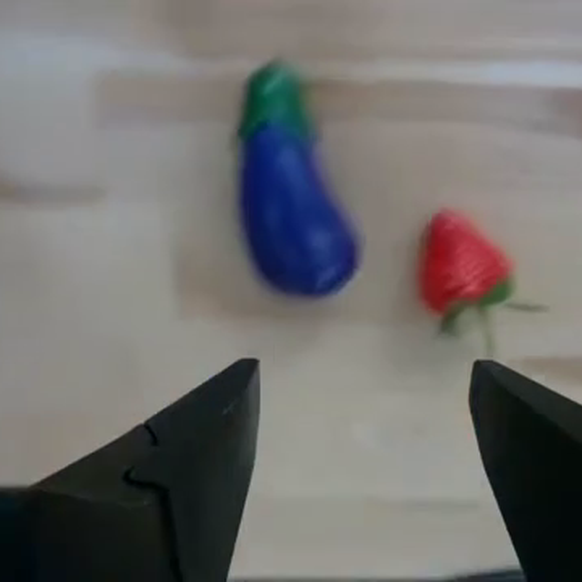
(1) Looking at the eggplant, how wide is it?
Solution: 2.6 cm
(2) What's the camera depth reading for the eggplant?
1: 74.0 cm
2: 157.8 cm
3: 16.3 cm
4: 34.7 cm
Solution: 3: 16.3 cm
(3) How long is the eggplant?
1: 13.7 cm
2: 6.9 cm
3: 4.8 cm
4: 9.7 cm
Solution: 2: 6.9 cm
